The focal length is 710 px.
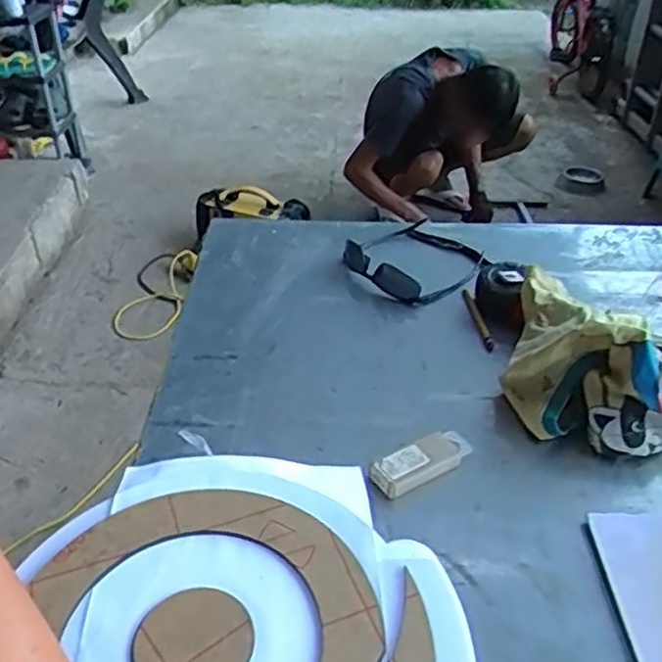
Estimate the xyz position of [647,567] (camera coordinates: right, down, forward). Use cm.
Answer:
(25.5, 19.0, 56.8)

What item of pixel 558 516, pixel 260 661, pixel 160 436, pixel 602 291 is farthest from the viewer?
pixel 602 291

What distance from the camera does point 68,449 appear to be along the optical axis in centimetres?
169.0

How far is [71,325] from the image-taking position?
211.0 cm

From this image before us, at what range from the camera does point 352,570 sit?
0.478 m

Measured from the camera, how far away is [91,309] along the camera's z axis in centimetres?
217.1

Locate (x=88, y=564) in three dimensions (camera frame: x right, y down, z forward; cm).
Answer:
(-16.5, 15.9, 48.2)

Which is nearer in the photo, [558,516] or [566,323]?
[558,516]

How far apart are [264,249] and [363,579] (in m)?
0.542

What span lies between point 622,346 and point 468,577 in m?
0.276

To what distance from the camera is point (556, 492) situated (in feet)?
2.062

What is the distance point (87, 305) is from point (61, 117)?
0.780 m

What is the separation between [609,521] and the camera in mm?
597

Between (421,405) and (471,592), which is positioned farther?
(421,405)

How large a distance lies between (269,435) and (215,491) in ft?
0.479

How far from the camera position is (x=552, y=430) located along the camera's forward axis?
0.662 m

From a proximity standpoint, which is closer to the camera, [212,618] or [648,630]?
[212,618]

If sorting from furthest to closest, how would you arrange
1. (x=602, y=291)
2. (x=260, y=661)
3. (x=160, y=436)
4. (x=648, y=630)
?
(x=602, y=291) > (x=160, y=436) > (x=648, y=630) > (x=260, y=661)

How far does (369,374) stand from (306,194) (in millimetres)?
2171

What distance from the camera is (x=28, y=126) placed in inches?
97.31

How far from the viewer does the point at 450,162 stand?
8.258ft

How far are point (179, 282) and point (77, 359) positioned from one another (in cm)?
42.6

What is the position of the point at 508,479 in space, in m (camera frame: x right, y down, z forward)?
(0.162, 0.135, 0.643)
